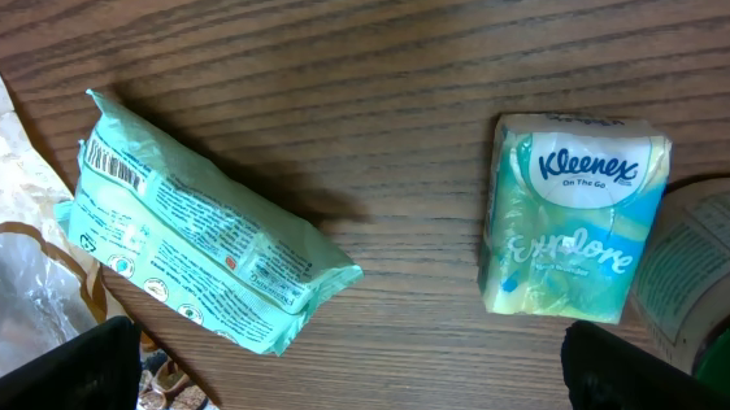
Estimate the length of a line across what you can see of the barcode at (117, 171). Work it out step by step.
Actual size: about 2.4 cm
Edges: (89, 148), (138, 188)
Apparent size = sqrt((138 - 89)^2 + (188 - 148)^2) = 63 px
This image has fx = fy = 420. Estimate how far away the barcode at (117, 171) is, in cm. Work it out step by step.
Depth = focal length * actual size / apparent size = 420 * 2.4 / 63 = 16.0 cm
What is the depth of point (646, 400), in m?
0.07
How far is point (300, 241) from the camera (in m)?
0.17
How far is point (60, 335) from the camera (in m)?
0.21
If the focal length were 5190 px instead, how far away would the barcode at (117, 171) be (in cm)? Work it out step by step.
Depth = focal length * actual size / apparent size = 5190 * 2.4 / 63 = 197.7 cm
